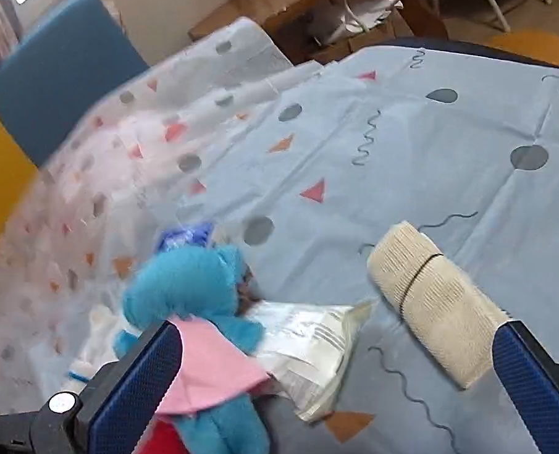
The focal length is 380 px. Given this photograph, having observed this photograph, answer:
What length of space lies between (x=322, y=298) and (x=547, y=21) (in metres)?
1.507

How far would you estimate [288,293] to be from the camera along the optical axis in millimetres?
285

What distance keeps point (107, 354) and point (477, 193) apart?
0.336 m

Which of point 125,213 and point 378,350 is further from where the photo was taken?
point 125,213

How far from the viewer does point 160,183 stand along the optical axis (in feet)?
1.513

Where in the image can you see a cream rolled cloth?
(438, 304)

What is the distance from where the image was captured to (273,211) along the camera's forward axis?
13.74 inches

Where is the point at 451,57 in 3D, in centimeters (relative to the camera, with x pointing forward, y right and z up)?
(35.2, 18.3, 18.5)

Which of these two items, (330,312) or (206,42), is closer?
(330,312)

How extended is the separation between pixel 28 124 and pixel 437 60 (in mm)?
909

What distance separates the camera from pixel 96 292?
1.277 ft

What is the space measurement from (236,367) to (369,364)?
0.080 metres

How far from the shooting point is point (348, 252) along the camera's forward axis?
0.914 feet

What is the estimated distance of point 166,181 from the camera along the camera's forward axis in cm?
46.5

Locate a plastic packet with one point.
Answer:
[308,341]

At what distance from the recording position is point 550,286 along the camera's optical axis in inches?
6.98

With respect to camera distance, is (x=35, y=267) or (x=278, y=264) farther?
(x=35, y=267)

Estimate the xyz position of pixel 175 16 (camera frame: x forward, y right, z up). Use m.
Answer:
(1.077, -0.363, 0.674)

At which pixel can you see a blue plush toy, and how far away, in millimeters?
(197, 304), 225 millimeters

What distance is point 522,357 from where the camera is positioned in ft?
0.265
